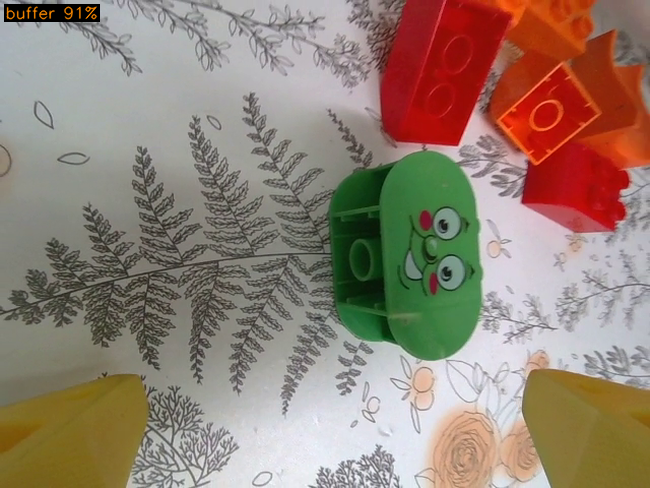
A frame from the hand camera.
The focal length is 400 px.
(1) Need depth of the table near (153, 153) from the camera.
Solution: 0.111 m
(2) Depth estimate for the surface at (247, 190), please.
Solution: 0.125 m
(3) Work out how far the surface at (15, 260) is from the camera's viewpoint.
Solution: 0.096 m
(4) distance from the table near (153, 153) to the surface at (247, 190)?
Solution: 0.029 m
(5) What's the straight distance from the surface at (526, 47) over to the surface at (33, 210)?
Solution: 0.208 m
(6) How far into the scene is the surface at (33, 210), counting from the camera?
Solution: 0.098 m
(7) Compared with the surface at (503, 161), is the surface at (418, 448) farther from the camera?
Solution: no
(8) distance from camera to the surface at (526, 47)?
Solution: 0.186 m
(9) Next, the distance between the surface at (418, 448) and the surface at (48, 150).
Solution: 0.160 m
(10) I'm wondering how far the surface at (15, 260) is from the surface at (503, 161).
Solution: 0.184 m
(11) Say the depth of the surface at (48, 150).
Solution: 0.100 m
